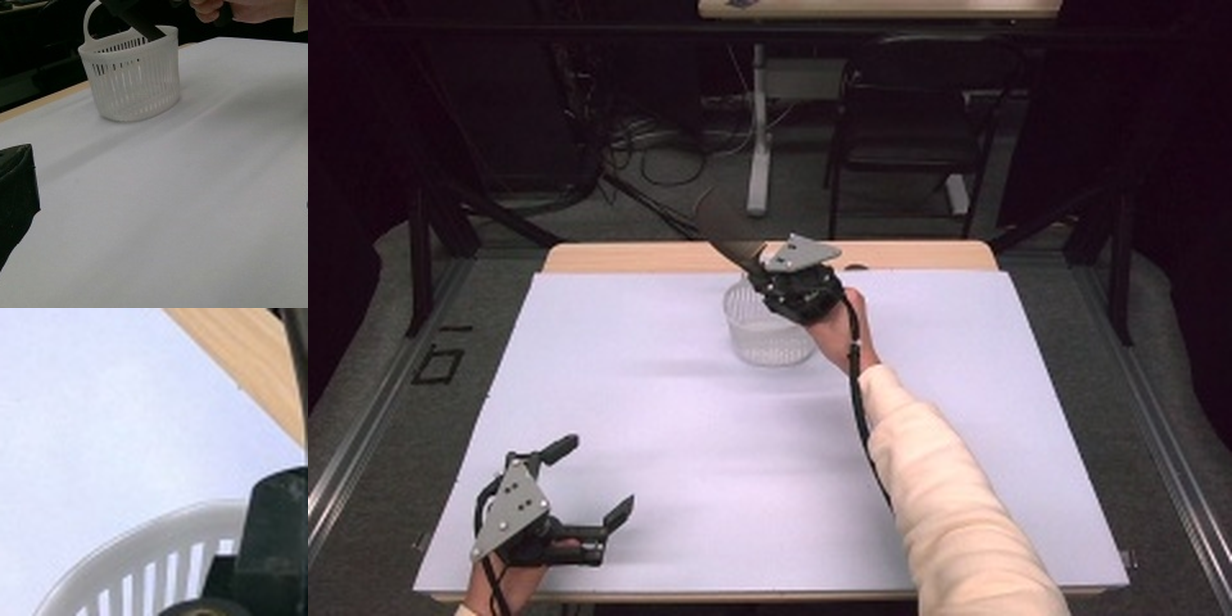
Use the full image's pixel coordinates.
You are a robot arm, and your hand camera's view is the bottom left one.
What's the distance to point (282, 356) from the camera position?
Somewhere near 42.2 centimeters.

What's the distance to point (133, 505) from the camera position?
Somewhere near 28.8 centimeters.

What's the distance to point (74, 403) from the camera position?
Somewhere near 33.7 centimeters.

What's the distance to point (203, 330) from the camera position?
Somewhere near 43.1 centimeters.

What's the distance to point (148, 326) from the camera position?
Somewhere near 39.6 centimeters.

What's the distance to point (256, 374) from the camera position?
Somewhere near 40.4 centimeters.

